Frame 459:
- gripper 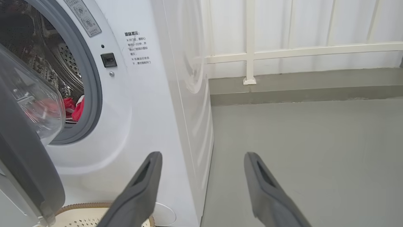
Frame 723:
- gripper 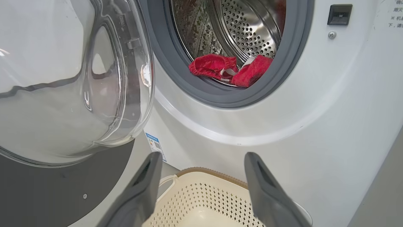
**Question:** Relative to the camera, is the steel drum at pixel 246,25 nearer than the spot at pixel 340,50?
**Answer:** no

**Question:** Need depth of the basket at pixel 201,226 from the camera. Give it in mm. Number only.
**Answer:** 515

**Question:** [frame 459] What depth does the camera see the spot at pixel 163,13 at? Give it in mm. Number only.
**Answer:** 315

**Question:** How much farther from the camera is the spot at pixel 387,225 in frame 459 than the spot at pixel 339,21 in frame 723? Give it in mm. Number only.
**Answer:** 236

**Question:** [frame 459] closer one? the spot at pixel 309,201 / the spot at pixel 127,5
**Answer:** spot at pixel 127,5

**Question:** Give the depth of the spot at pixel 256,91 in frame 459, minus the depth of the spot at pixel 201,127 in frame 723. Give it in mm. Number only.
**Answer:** 589

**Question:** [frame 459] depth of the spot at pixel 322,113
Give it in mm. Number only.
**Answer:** 948

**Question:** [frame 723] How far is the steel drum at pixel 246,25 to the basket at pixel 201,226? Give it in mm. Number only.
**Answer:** 588

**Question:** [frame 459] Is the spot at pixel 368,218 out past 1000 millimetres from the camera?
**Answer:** no

